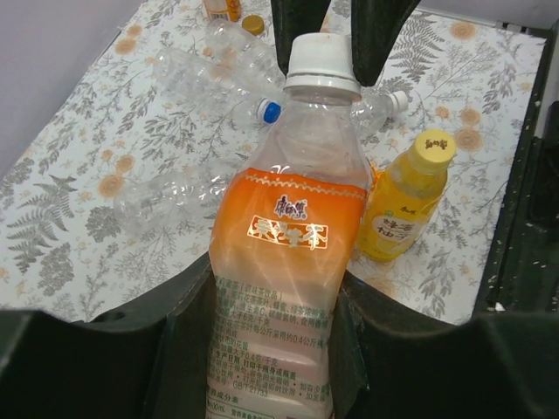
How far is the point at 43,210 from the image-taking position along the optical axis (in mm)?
515

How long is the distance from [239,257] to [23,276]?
1.682ft

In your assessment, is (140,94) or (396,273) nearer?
(396,273)

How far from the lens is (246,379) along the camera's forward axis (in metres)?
0.098

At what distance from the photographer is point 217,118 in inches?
21.54

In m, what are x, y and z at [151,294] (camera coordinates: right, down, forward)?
(-0.032, 0.022, 0.091)

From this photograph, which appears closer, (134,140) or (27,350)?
(27,350)

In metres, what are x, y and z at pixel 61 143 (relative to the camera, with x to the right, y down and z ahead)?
(-0.349, -0.114, 0.560)

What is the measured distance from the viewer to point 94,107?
58.2 cm

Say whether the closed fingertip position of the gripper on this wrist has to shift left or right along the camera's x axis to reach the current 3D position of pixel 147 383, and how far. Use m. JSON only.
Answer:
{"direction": "left", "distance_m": 0.021}

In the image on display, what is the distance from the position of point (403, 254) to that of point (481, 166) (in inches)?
6.87

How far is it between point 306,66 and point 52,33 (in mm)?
619

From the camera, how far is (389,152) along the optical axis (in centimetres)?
49.4

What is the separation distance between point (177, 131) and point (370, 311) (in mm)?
520

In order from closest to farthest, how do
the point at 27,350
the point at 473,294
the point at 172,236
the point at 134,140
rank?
the point at 27,350 → the point at 473,294 → the point at 172,236 → the point at 134,140

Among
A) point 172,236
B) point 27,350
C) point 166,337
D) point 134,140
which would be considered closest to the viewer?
point 27,350

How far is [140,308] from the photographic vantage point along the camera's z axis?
0.261 feet

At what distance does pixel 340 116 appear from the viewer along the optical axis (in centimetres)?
13.0

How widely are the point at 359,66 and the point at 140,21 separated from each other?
0.679m

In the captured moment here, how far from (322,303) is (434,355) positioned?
0.055m

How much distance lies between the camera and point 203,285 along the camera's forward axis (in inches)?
3.86

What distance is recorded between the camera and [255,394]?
0.322ft

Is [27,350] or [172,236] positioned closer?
[27,350]

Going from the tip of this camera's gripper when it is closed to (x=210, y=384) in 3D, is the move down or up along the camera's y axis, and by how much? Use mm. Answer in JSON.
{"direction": "down", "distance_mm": 33}

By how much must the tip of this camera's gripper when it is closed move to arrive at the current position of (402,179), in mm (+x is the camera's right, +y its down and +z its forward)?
(107, -45, 128)

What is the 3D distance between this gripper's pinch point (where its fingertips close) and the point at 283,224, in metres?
0.047

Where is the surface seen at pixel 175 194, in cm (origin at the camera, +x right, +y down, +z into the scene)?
(-14.1, -2.7, 50.0)
